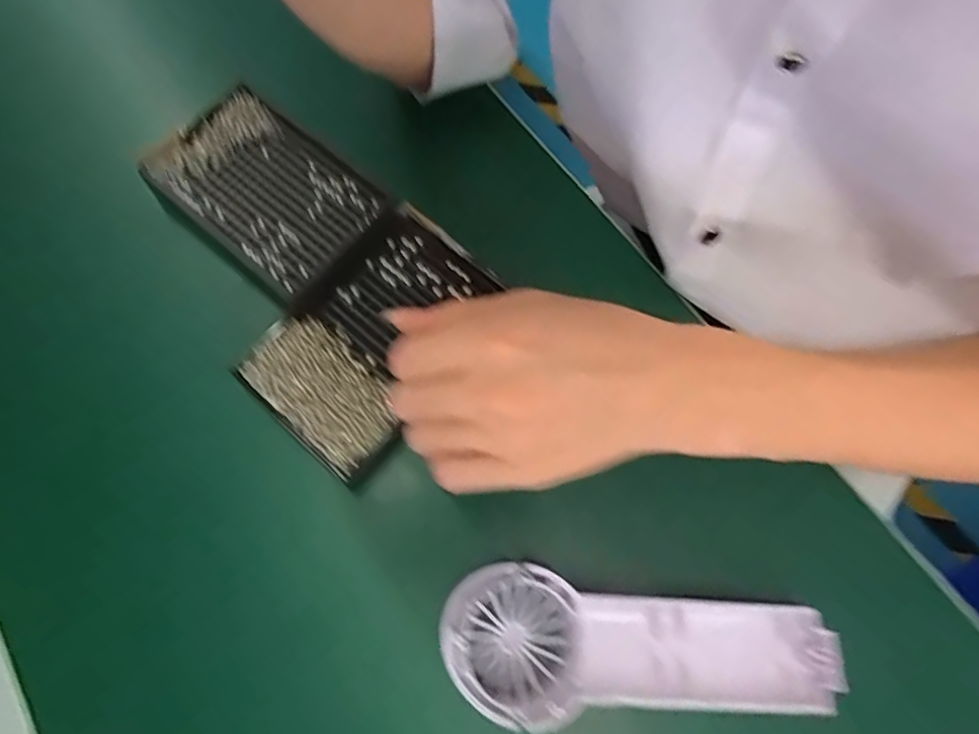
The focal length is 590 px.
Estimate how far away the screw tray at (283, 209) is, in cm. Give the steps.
Edge pixels: (189, 123), (338, 258)
True size: about 11.9 cm
Apparent size = sqrt((338 - 189)^2 + (258 - 123)^2) = 201 px
Depth = focal length * true size / apparent size = 590 * 11.9 / 201 = 34.9 cm
